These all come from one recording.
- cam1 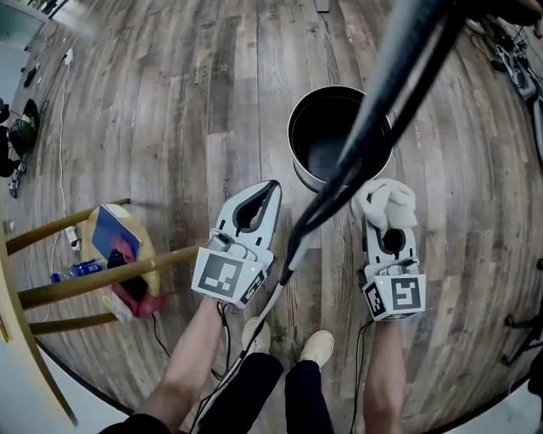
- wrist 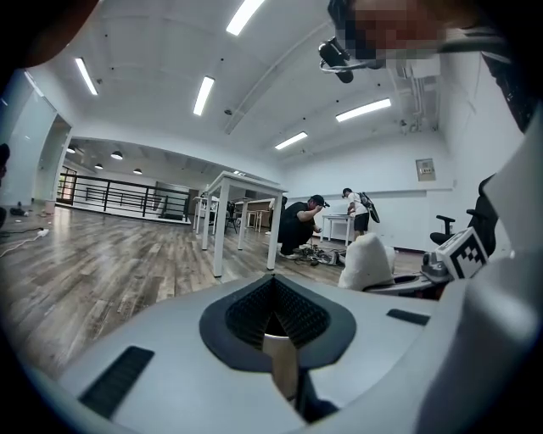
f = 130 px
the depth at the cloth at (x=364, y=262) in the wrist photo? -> 0.15 meters.
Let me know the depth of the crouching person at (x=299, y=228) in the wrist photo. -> 1.56 meters.
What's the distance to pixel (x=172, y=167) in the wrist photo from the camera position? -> 4.30 meters.
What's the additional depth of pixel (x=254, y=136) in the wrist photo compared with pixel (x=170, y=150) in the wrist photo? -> 1.18 meters.
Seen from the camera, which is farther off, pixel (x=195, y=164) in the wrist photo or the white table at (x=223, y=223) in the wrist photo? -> Pixel (x=195, y=164) in the wrist photo.
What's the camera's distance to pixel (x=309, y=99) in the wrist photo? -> 2.46 meters.
